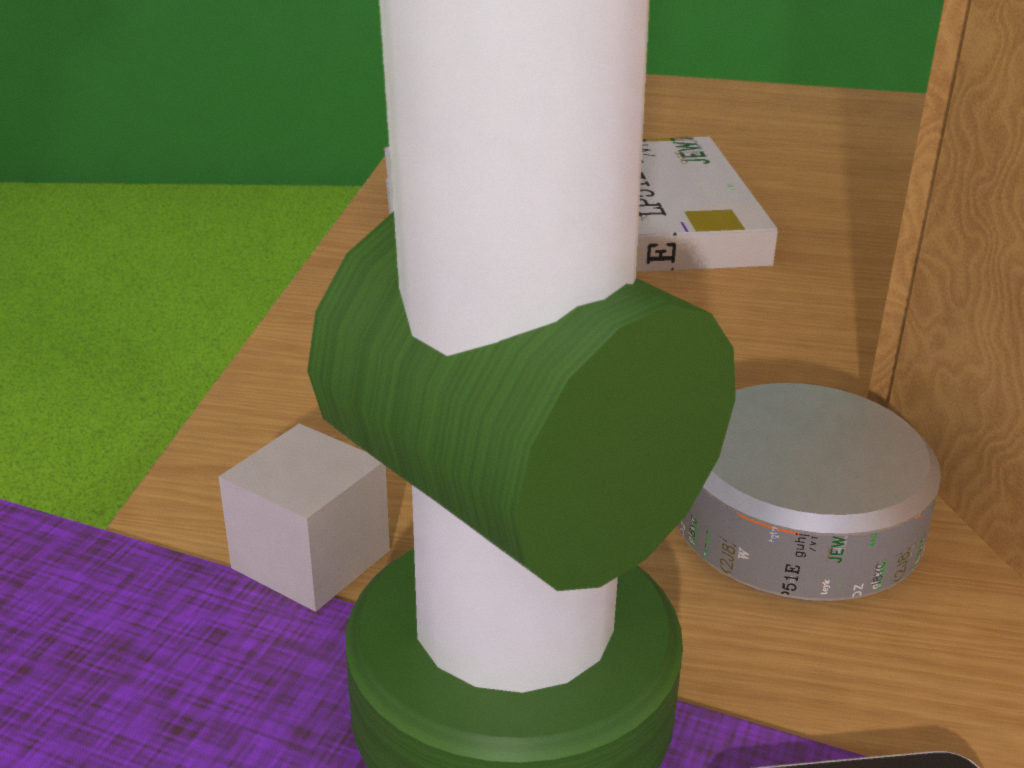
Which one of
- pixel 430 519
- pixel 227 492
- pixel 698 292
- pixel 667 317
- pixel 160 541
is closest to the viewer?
pixel 667 317

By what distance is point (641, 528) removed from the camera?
28.6 cm

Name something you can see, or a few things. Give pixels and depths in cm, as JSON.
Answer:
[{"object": "block", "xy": [306, 515], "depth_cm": 36.8}]

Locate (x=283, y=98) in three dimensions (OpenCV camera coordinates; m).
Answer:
(-0.488, -0.610, 2.642)

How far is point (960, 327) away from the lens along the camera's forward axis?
0.419 metres

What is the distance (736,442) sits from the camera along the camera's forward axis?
411 millimetres

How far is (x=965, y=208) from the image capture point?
407 millimetres

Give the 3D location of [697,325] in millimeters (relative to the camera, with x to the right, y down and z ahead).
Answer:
(40, -13, 268)

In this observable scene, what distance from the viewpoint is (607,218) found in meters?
0.250

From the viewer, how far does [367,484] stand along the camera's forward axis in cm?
38.9

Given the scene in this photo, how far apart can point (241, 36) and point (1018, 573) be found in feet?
7.921

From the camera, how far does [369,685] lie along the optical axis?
0.315 metres

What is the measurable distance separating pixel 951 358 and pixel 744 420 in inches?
2.96

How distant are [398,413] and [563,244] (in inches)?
2.23

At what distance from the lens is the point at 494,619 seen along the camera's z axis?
30.0 cm

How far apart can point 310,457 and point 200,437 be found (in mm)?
94

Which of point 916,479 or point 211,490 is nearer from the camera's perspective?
point 916,479

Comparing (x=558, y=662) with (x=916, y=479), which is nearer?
(x=558, y=662)
